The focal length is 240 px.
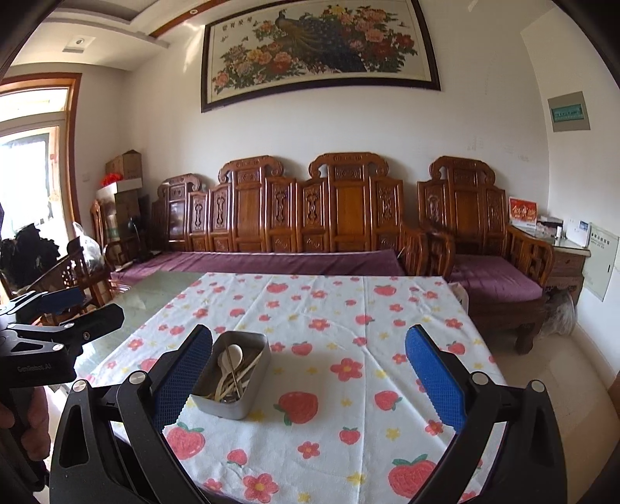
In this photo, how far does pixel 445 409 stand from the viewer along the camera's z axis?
67mm

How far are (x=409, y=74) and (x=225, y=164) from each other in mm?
1497

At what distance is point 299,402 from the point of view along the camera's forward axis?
15.64 inches

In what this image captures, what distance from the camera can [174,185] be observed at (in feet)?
5.756

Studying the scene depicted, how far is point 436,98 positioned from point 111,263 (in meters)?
2.719

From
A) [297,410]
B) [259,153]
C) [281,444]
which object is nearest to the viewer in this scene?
[281,444]

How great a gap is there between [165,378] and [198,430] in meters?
0.392

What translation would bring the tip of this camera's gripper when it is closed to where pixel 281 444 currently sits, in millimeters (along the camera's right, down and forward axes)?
(-46, 264, 179)

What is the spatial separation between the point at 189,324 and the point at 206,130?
1.622m

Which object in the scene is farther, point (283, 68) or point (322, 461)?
point (283, 68)

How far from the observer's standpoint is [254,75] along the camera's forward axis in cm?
134.6

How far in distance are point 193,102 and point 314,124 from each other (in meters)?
1.092

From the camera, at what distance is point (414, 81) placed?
115.4 centimetres

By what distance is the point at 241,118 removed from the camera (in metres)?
1.504

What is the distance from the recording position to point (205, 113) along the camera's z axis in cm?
152.9

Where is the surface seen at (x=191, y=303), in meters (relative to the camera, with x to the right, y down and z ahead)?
(-0.419, 0.148, 0.772)

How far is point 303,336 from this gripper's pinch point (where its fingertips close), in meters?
0.490

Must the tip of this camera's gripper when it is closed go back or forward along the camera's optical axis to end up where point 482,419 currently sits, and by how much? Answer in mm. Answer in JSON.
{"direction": "back", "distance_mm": 84}

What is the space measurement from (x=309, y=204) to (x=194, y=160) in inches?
41.98

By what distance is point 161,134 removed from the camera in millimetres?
1657

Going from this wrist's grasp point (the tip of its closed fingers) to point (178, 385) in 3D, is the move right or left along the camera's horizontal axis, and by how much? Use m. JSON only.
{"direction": "left", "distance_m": 0.053}

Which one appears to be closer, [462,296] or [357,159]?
[462,296]

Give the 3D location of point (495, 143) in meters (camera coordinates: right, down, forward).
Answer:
(1.347, -0.852, 1.165)

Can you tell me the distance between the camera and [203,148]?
1.640m

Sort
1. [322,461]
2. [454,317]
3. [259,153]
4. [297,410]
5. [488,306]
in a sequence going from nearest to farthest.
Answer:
1. [322,461]
2. [297,410]
3. [454,317]
4. [488,306]
5. [259,153]

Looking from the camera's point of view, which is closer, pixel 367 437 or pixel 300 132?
pixel 367 437

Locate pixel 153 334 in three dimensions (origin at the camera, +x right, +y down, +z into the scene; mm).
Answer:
(-475, 222, 594)
